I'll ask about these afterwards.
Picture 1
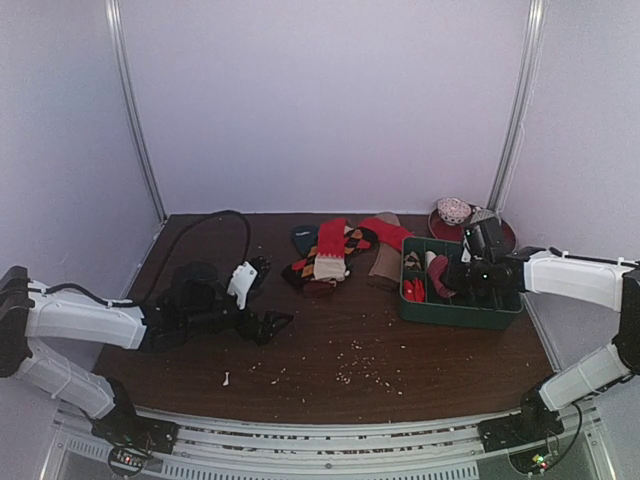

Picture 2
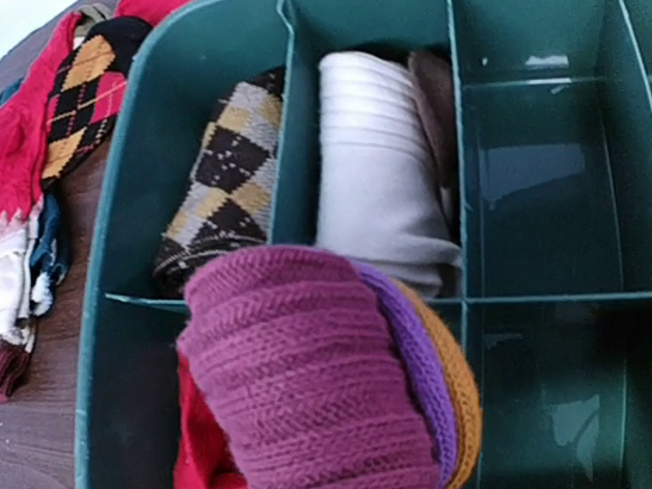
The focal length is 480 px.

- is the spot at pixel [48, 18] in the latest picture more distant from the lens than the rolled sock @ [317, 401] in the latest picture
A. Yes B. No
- A
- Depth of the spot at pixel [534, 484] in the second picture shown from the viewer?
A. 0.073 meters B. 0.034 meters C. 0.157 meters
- C
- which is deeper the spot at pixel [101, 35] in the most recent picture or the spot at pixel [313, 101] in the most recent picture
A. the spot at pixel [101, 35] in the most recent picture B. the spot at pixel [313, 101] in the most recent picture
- A
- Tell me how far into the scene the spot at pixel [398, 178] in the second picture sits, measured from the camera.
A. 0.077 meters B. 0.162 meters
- B
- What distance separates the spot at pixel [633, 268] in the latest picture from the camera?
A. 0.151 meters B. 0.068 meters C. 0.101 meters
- A
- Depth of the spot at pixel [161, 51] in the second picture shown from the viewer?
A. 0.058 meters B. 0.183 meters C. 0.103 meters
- B
